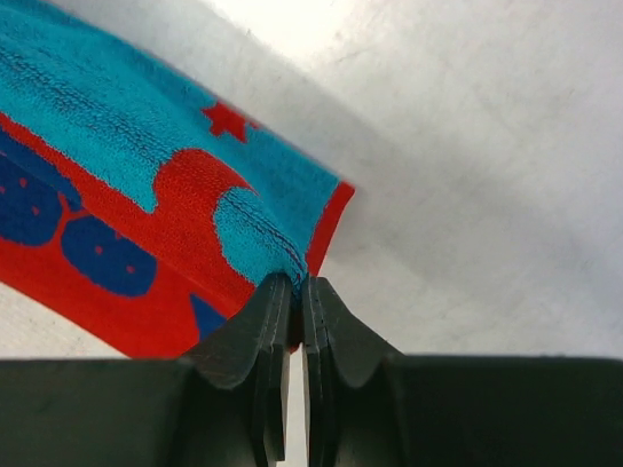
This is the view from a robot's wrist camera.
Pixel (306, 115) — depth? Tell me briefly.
From the viewpoint of this photo, pixel (306, 115) is 22.3 centimeters away.
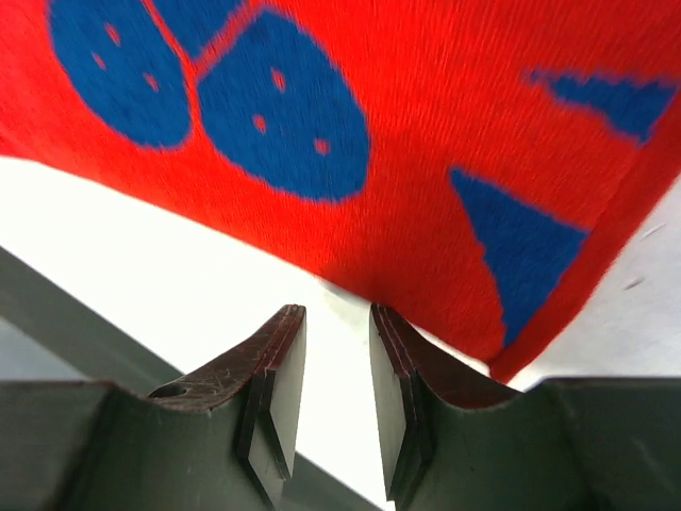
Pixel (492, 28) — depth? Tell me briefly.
From the viewpoint of this photo, pixel (492, 28) is 8.5 centimeters away.
